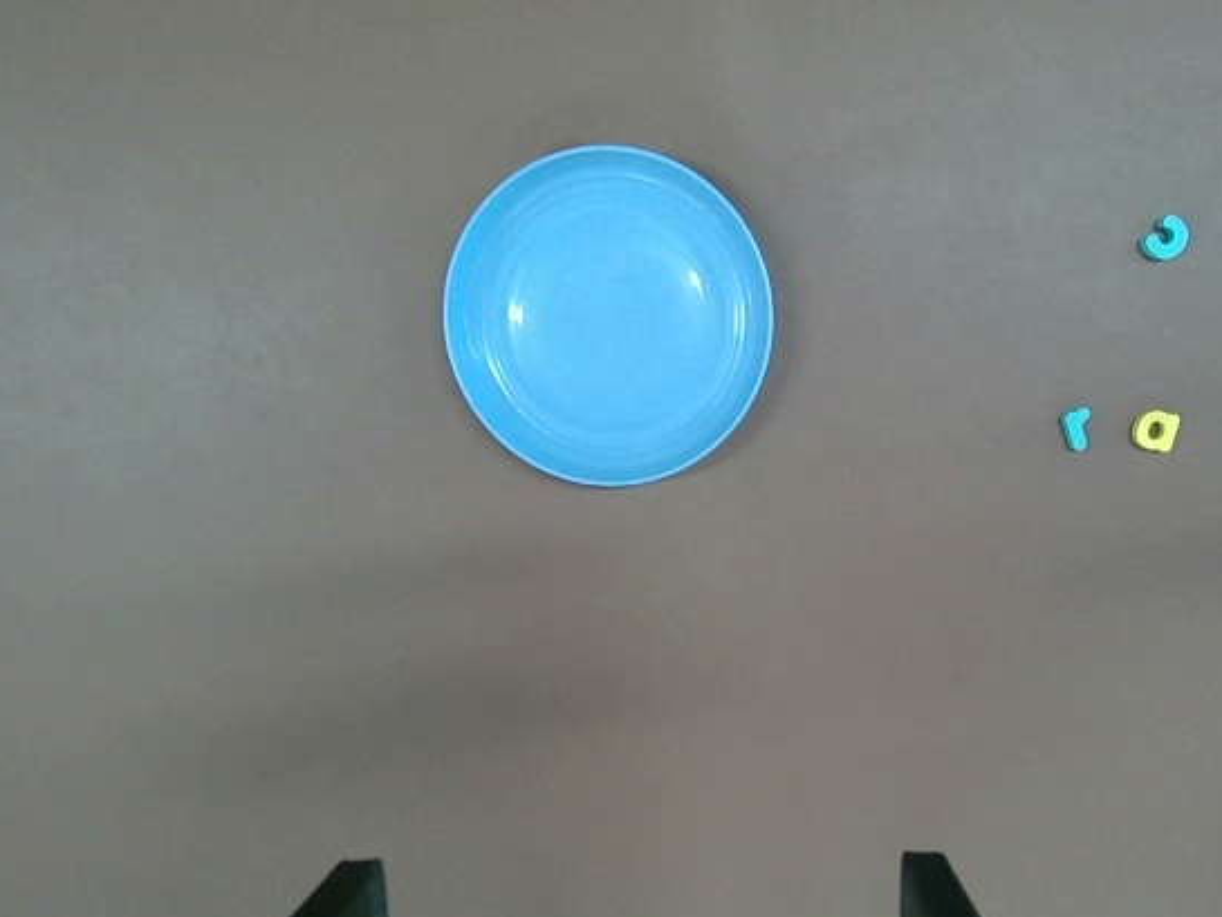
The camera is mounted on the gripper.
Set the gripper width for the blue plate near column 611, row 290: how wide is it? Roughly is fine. 0.20 m
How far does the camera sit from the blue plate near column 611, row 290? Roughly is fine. 0.53 m
